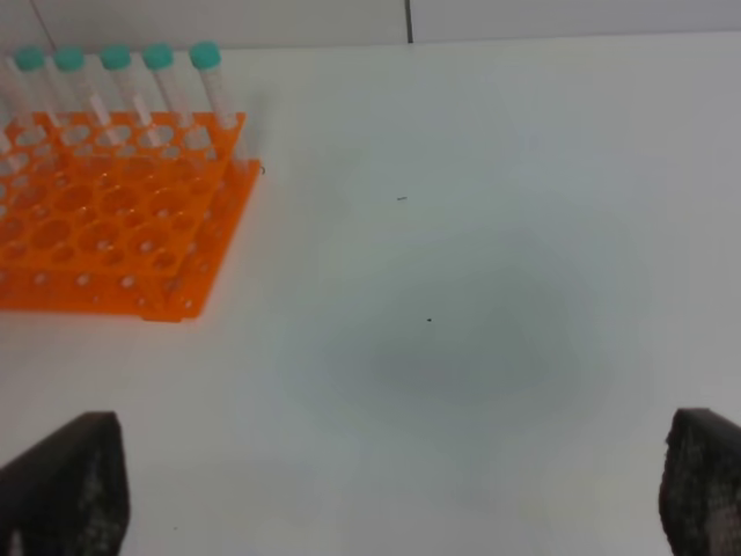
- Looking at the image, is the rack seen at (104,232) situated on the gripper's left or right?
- Left, I think.
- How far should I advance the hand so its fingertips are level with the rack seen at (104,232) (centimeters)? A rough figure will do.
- 37 cm or so.
